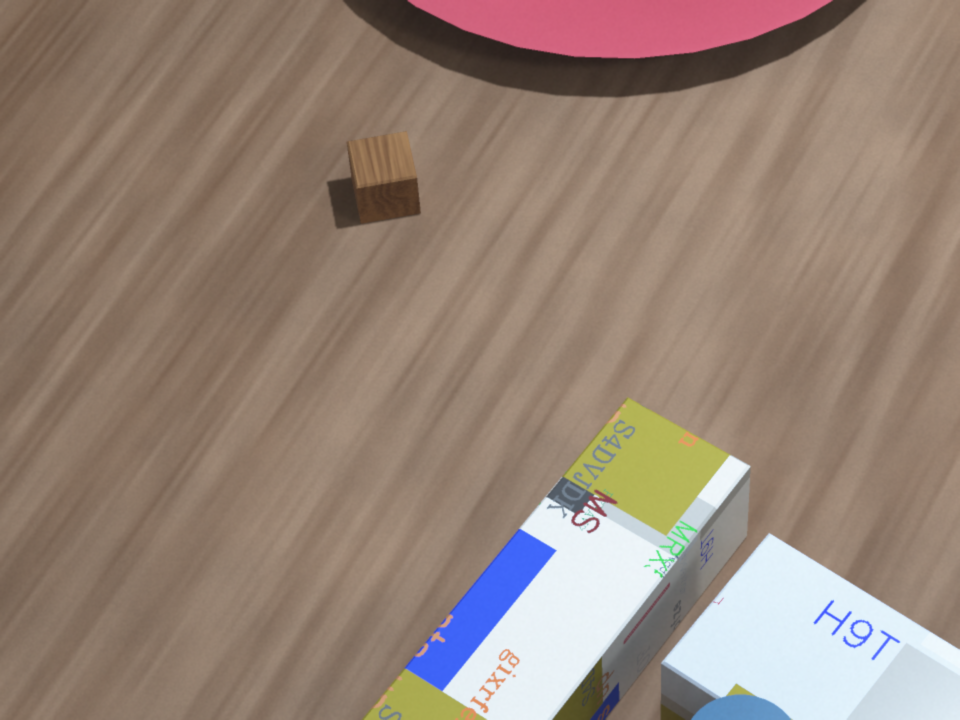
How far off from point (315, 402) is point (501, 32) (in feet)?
0.491

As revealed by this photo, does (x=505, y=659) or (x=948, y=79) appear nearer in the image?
(x=505, y=659)

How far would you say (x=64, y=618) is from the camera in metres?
0.880

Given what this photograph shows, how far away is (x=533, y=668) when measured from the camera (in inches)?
32.15

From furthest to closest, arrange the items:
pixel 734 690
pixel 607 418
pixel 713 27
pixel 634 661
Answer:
1. pixel 713 27
2. pixel 607 418
3. pixel 634 661
4. pixel 734 690

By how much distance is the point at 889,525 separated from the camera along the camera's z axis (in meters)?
0.885

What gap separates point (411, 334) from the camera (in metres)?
0.935

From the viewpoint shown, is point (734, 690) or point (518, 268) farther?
point (518, 268)

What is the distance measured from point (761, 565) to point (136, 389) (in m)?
0.224

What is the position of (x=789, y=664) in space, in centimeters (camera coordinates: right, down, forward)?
(8.5, 8.4, 79.9)

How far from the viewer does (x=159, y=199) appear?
97.1cm

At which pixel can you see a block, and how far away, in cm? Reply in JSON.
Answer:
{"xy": [383, 177], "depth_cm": 94.6}

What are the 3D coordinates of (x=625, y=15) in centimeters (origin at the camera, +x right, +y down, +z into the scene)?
(5.0, -11.7, 99.2)

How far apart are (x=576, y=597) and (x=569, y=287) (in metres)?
0.145

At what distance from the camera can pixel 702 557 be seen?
85.6 cm

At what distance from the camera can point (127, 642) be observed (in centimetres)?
87.4

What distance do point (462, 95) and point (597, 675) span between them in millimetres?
248

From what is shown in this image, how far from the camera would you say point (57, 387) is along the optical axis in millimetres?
929
